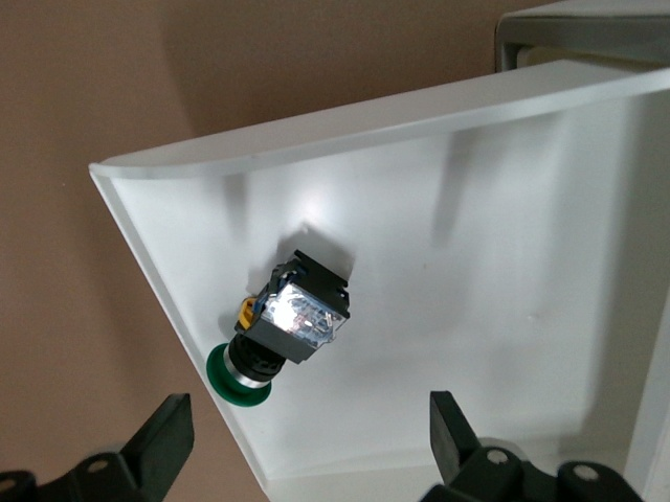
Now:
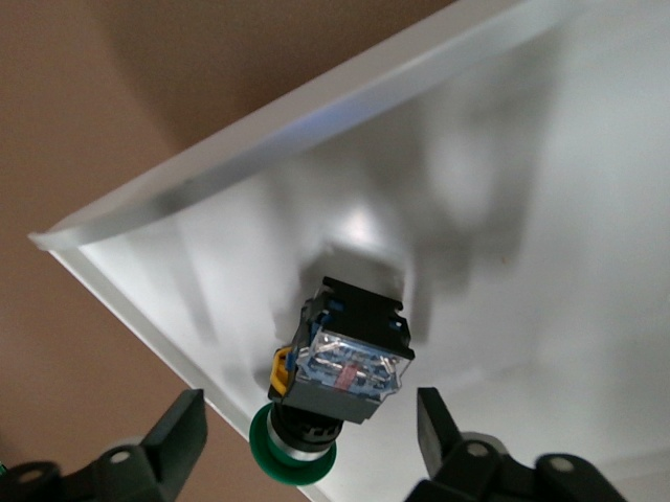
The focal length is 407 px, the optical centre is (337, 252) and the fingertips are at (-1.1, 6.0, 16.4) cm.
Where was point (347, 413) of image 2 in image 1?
[290, 353]
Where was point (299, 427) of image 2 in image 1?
[251, 357]
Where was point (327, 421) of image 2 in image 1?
[273, 357]
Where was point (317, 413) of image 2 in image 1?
[268, 348]
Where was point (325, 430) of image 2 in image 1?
[269, 364]
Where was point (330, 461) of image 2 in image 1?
[265, 394]
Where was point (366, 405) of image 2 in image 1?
[306, 348]
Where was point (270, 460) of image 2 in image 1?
[219, 382]
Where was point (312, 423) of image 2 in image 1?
[262, 356]
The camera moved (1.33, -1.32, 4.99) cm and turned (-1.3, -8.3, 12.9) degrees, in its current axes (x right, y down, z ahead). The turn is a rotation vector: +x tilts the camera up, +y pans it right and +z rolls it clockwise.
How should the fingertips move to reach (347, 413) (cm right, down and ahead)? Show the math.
In image 1: (290, 353)
Lens distortion: small
Corrected for the turn = (290, 353) rotated by (1.3, 8.3, -12.9) degrees = (371, 344)
Shift in y = 344 - 413 = -69 px
Pixels from centre = 344 - 252 = 92 px
Depth = (focal length × move down - pixels from centre × move ahead) / shift = (407 × (-1.32) - 92 × 4.99) / (-69) = (-537.24 - 459.08) / (-69) = -996.32 / (-69) = 14.4 cm
Right of the camera = (x - centre x) × depth / focal length = (347 - 337) × 14.4 / 407 = 0.4 cm
Down from the camera = (y - centre y) × depth / focal length = (413 - 252) × 14.4 / 407 = 5.7 cm
From the fingertips = (right, down, depth) - fingertips = (0.4, 5.7, 14.4) - (-1.1, 6.0, 16.4) = (1.5, -0.3, -2.0) cm
Between the fingers? yes
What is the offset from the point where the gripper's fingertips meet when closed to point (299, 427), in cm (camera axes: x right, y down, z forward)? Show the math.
In image 1: (251, 357)
Lens distortion: small
Corrected for the turn = (251, 357) rotated by (1.3, 8.3, -12.9) degrees = (335, 355)
Shift in y = 355 - 427 = -72 px
Pixels from centre = 355 - 252 = 103 px
Depth = (focal length × move down - pixels from centre × move ahead) / shift = (407 × (-1.32) - 103 × 4.99) / (-72) = (-537.24 - 513.97) / (-72) = -1051.21 / (-72) = 14.6 cm
Right of the camera = (x - centre x) × depth / focal length = (299 - 337) × 14.6 / 407 = -1.4 cm
Down from the camera = (y - centre y) × depth / focal length = (427 - 252) × 14.6 / 407 = 6.3 cm
From the fingertips = (right, down, depth) - fingertips = (-1.4, 6.3, 14.6) - (-1.1, 6.0, 16.4) = (-0.3, 0.3, -1.8) cm
Between the fingers? yes
